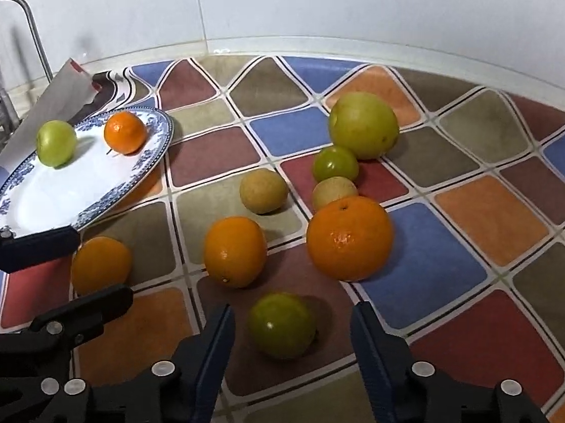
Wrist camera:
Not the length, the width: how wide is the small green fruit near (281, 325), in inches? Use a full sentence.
A grasp on the small green fruit near (281, 325) requires a jaw opening of about 1.1in.
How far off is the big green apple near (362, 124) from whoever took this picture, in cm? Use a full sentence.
From the lens, the big green apple near (362, 124) is about 19.3cm away.
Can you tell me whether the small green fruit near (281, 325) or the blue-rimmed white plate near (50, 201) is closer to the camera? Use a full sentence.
Looking at the small green fruit near (281, 325) and the blue-rimmed white plate near (50, 201), what sits nearer the lens is the small green fruit.
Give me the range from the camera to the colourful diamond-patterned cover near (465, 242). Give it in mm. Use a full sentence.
From where the picture was taken, the colourful diamond-patterned cover near (465, 242) is about 164mm away.
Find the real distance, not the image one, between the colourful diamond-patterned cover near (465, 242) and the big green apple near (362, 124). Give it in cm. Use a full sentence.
In the real scene, the colourful diamond-patterned cover near (465, 242) and the big green apple near (362, 124) are separated by 9.9cm, point to point.
